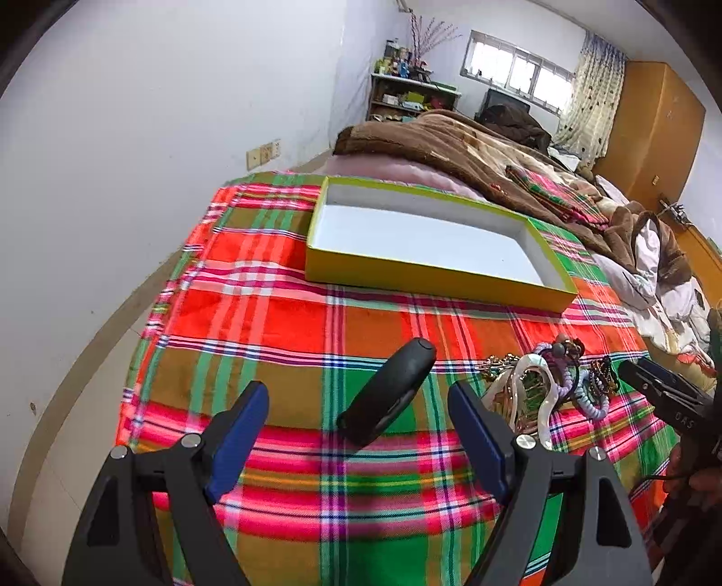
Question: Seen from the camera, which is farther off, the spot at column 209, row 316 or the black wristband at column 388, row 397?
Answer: spot at column 209, row 316

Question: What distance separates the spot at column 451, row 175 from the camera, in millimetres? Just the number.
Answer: 489

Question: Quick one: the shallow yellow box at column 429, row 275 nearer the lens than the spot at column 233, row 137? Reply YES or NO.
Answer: YES

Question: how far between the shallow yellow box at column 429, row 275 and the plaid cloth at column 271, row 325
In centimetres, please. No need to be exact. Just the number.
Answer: 13

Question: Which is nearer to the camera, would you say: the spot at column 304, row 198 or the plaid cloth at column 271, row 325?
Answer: plaid cloth at column 271, row 325

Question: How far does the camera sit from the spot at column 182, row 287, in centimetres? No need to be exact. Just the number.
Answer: 19

